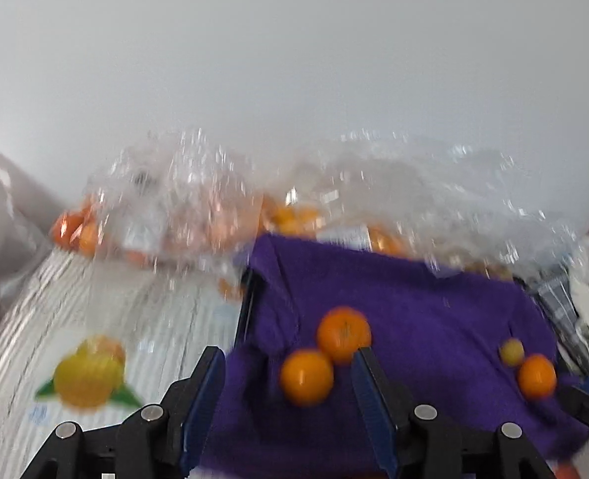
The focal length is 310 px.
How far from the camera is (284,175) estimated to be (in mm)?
337

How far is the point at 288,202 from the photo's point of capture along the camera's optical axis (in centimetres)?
30.9

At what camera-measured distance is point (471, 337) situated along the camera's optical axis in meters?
0.258

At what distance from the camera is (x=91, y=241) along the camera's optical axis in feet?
0.815

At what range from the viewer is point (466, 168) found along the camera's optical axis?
31.2 centimetres

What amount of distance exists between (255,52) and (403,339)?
334 mm

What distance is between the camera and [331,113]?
33.9 cm

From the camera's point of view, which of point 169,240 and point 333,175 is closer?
point 169,240

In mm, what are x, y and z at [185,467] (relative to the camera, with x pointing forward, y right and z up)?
(56, -27, -55)

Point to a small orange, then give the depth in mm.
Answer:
(307, 377), 170 mm

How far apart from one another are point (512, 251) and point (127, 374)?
397mm

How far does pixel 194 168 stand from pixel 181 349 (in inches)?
6.36

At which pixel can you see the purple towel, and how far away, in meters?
(418,344), 0.241 meters

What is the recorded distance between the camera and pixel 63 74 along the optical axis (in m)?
0.271

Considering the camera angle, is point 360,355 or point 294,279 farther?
point 294,279

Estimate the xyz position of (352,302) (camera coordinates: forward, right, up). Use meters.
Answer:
(0.274, 0.054, -0.057)

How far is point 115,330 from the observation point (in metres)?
0.198

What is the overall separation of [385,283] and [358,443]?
168 millimetres

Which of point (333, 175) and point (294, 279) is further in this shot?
point (333, 175)
